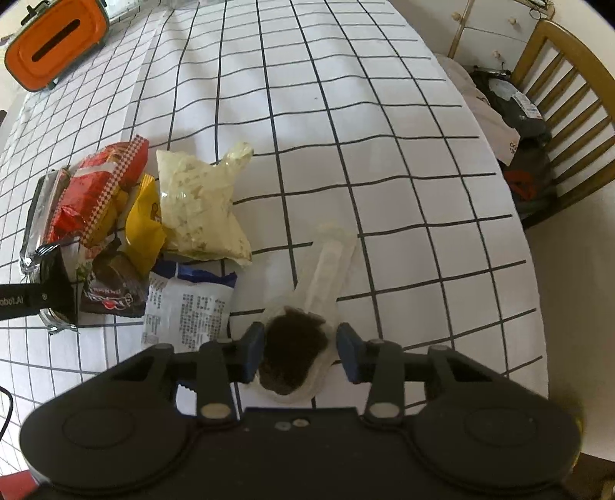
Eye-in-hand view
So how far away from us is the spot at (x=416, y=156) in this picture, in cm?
Approx. 19.9 centimeters.

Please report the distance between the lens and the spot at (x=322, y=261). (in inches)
Approx. 7.0 inches.

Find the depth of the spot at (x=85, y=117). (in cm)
Approx. 24.2 centimeters.

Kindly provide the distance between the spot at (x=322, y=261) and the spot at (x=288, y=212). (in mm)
Approx. 43 millimeters.

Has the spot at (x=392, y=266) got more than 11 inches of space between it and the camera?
No.

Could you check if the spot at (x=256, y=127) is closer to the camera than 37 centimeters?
Yes.

